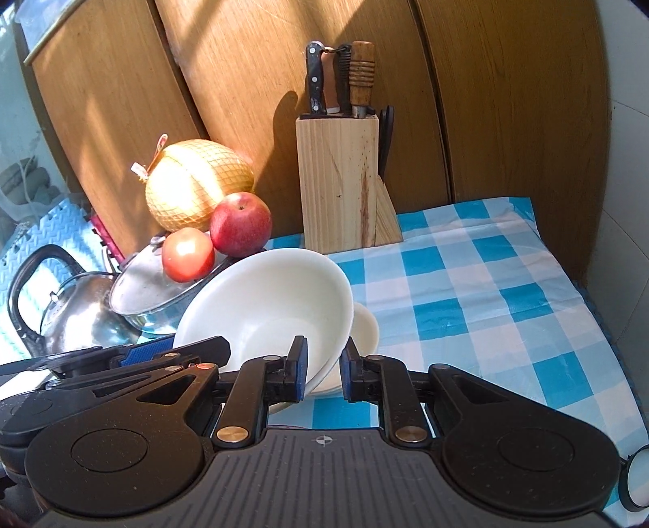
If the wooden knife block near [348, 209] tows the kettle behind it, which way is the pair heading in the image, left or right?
right
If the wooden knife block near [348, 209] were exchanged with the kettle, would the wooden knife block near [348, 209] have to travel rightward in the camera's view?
no
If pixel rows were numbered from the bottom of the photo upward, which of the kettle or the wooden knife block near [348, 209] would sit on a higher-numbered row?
the wooden knife block
